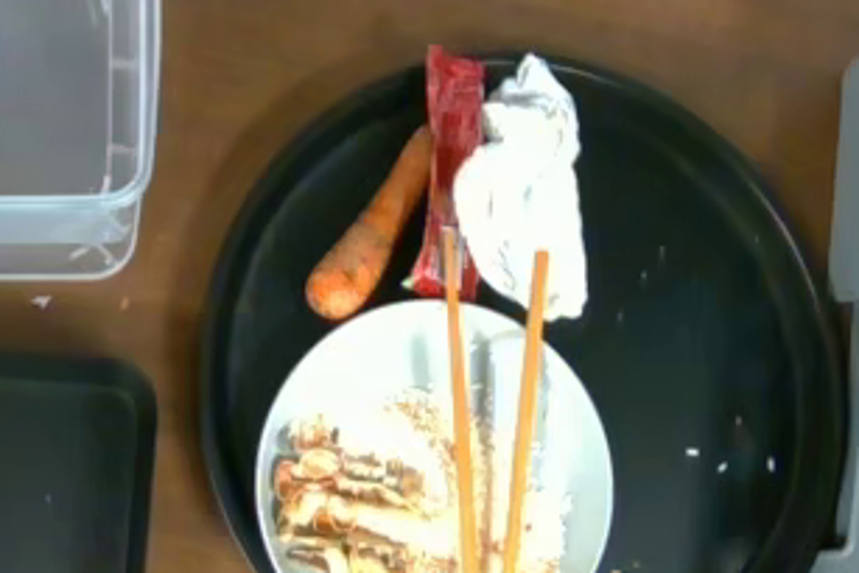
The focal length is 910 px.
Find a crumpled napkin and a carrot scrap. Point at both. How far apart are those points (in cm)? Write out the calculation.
Crumpled napkin: at (521, 188), depth ~ 48.7 cm
Carrot scrap: at (373, 230), depth ~ 46.4 cm
Difference across the image ~ 8.4 cm
Depth difference = 48.7 - 46.4 = 2.3 cm
Total distance = sqrt(difference across the image**2 + depth difference**2) = sqrt(8.4**2 + 2.3**2) = 8.7 cm
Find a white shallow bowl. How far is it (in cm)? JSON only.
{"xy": [577, 412], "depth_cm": 48.3}
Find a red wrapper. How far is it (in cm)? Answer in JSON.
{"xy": [446, 146], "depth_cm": 47.5}
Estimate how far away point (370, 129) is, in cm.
49.3
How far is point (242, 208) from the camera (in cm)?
46.3
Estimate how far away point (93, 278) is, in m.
0.458
